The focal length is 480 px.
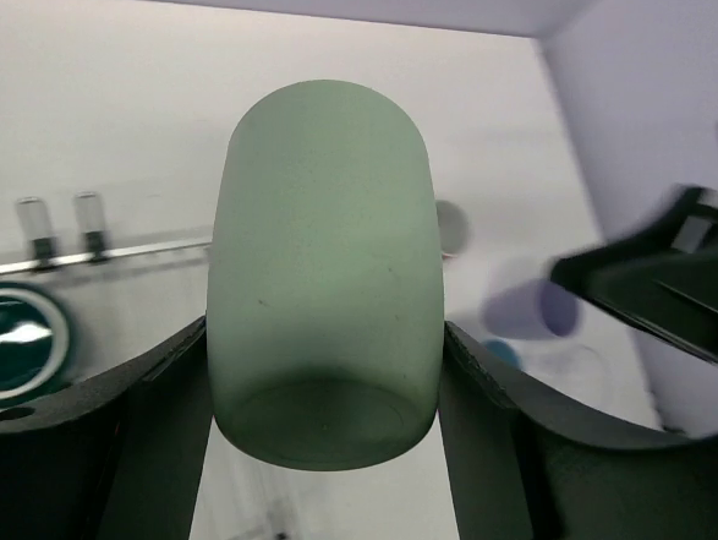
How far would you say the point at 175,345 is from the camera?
4.50 inches

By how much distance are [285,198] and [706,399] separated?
86.0 cm

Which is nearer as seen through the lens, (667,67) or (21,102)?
(21,102)

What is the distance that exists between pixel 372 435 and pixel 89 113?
1.621 ft

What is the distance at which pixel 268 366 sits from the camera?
103mm

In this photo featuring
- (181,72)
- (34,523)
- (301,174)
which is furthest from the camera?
(181,72)

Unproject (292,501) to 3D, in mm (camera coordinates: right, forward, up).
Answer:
(-68, 485, -236)

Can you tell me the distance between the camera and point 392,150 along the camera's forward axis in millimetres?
134

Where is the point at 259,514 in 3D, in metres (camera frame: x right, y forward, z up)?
(-0.098, 0.467, -0.242)

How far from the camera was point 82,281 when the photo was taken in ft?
1.440

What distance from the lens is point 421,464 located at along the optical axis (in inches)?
22.22

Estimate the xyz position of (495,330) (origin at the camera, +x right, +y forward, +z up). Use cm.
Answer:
(18.3, 64.6, -8.0)

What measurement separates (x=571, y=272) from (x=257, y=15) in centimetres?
52.6

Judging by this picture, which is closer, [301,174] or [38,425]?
[38,425]

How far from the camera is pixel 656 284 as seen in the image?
254mm

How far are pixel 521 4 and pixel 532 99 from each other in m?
0.151

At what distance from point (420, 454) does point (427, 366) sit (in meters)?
0.497

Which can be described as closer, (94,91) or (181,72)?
(94,91)

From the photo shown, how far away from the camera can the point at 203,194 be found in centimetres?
51.5

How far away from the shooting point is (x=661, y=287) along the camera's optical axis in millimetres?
254

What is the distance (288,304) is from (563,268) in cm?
21.4

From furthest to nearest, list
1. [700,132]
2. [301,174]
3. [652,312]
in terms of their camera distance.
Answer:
[700,132]
[652,312]
[301,174]

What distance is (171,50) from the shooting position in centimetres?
53.4
